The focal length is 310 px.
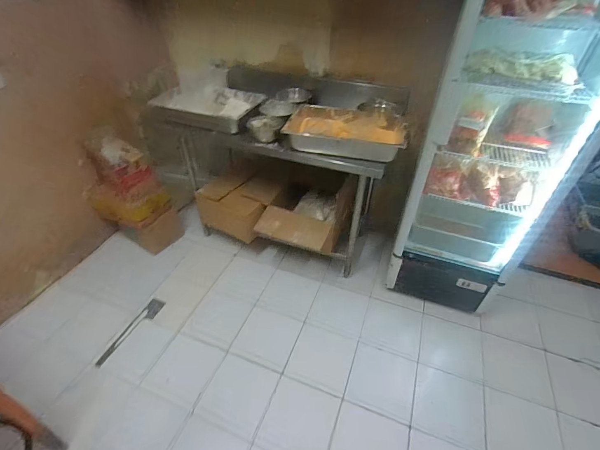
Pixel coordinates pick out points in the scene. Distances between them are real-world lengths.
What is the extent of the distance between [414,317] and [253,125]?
4.477 ft

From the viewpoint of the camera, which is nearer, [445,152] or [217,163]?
[445,152]

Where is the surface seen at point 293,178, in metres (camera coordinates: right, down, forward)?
(-0.039, -0.280, 1.895)

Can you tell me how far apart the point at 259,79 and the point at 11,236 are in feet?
5.51

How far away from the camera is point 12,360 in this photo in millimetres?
1821

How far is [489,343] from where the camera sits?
1794 millimetres

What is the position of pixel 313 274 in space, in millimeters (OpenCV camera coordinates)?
(91, 324, 2064)

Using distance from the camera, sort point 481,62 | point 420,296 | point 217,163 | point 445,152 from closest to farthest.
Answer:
point 481,62 → point 445,152 → point 420,296 → point 217,163

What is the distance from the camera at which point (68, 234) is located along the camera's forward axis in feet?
6.45

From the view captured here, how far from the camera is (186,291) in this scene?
189.3cm

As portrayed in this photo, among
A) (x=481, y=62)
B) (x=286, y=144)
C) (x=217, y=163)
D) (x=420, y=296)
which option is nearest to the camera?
(x=481, y=62)

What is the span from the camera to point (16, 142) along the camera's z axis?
1764 mm

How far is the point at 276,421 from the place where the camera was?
1376 mm

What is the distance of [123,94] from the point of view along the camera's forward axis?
199.0 cm

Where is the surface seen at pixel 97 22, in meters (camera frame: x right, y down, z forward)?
(-1.134, -1.134, 1.753)

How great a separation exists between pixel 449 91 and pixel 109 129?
6.508 ft

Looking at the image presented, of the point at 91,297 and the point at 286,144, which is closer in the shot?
the point at 286,144

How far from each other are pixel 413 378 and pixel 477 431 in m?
0.31

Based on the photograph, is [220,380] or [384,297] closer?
[220,380]

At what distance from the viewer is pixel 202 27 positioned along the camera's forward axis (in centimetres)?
181.6

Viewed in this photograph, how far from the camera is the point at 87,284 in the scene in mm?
2068

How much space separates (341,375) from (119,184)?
5.440 feet

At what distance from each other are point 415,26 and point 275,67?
30.32 inches
